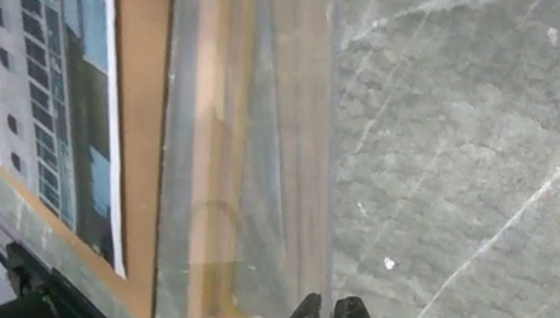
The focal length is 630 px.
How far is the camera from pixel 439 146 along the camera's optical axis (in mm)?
261

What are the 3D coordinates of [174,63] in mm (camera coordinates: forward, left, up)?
(389, 60, 55)

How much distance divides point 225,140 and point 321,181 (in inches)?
2.95

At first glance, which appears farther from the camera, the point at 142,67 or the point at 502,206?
the point at 142,67

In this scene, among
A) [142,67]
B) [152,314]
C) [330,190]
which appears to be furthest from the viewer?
[152,314]

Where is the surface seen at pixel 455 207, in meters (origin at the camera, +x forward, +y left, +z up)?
(0.262, -0.075, -0.021)

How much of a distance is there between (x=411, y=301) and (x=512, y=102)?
4.34 inches

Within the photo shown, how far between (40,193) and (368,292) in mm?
374

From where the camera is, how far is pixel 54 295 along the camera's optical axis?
0.619m

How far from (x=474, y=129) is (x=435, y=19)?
45mm

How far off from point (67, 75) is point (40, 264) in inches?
9.77

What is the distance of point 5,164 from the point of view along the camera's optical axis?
628 mm

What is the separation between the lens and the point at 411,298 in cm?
29.2

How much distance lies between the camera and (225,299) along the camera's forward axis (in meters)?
0.396

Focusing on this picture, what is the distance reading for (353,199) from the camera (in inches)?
12.06

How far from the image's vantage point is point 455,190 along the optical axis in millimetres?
260

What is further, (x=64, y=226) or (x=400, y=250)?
(x=64, y=226)

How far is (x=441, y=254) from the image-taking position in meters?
0.273

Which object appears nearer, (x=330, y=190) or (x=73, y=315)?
(x=330, y=190)

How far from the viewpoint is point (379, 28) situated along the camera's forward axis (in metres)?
0.271

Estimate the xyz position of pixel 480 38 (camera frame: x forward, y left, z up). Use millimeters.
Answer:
(236, -76, 45)

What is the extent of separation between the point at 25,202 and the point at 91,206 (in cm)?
15.1

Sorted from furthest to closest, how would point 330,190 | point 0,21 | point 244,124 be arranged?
point 0,21, point 244,124, point 330,190
